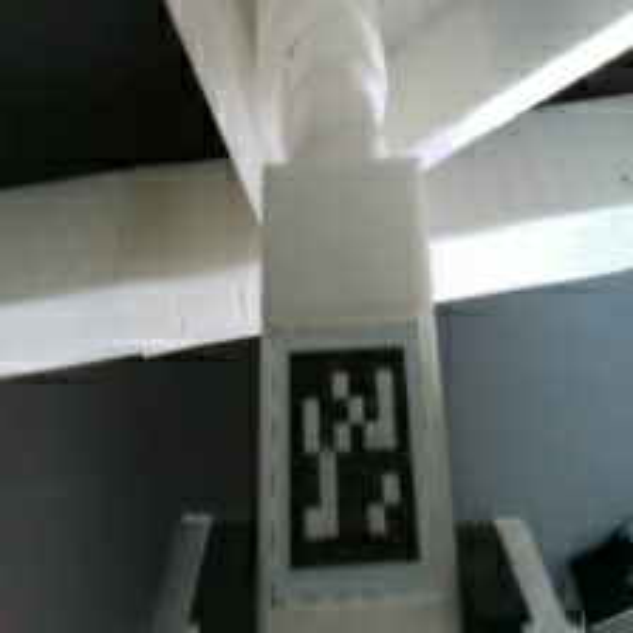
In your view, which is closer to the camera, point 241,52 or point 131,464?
point 241,52

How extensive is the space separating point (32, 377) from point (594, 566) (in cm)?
45.5

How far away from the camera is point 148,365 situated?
20.7cm

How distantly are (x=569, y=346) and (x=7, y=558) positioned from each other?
0.344 m

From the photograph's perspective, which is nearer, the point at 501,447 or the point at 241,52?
the point at 241,52

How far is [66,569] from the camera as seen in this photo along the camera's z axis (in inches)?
11.73

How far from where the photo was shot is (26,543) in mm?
276

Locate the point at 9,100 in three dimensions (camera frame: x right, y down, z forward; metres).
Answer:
(-0.096, -0.037, 0.137)

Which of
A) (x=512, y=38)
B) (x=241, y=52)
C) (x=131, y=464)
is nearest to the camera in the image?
(x=241, y=52)

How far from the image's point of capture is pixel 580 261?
15.5 centimetres

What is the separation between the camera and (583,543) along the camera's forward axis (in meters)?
0.391

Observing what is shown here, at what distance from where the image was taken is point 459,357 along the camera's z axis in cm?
23.3

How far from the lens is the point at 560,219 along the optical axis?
0.472 feet

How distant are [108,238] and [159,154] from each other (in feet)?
0.077

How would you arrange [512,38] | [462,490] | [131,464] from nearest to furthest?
[512,38] < [131,464] < [462,490]

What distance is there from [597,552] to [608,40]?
355 mm

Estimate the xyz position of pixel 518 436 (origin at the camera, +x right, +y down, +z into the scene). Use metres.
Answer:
(0.124, 0.044, 0.282)

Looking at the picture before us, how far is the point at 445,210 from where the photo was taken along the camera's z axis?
0.144 meters

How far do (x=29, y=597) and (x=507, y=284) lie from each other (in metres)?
0.335

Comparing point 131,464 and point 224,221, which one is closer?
point 224,221

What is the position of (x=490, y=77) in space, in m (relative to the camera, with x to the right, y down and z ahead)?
(0.053, -0.041, 0.141)

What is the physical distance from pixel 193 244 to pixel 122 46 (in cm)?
3.8

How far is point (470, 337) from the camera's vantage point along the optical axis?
0.739ft
